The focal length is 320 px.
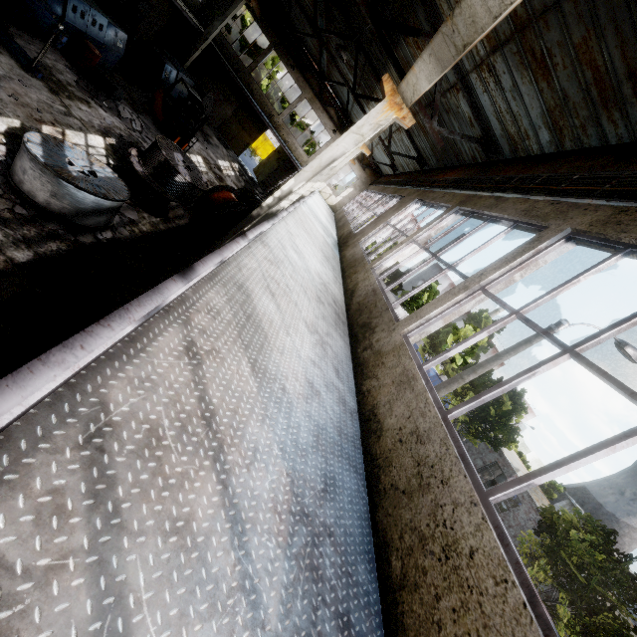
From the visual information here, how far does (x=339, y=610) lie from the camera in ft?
6.15

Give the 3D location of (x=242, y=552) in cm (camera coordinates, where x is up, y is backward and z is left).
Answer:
(-114, -156, 37)

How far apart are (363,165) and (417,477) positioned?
95.6 feet

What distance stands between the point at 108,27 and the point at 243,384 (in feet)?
60.5

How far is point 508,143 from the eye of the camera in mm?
8086

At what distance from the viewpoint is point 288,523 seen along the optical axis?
1.93m

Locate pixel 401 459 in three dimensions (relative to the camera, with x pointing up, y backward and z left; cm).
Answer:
(-136, -307, -80)

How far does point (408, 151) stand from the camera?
54.9 feet

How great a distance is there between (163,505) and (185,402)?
0.55 m

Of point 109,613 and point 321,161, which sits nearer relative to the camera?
point 109,613

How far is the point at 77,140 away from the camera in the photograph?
31.5 feet

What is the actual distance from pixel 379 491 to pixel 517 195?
595 centimetres

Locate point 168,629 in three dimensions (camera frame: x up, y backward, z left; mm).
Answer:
(-1110, -1137, 535)

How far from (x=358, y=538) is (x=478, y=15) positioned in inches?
219

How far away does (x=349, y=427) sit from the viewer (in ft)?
11.7

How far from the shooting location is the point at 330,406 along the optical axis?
137 inches

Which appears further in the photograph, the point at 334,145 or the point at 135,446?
the point at 334,145

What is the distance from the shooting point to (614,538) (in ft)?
46.0

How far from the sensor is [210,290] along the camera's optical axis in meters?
2.75

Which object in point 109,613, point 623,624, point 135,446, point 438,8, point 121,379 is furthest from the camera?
point 623,624

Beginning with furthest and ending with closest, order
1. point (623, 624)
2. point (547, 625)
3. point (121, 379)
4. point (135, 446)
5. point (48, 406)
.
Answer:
point (623, 624) > point (547, 625) > point (121, 379) > point (135, 446) > point (48, 406)

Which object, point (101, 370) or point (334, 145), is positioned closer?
point (101, 370)

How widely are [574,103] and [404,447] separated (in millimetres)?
6626
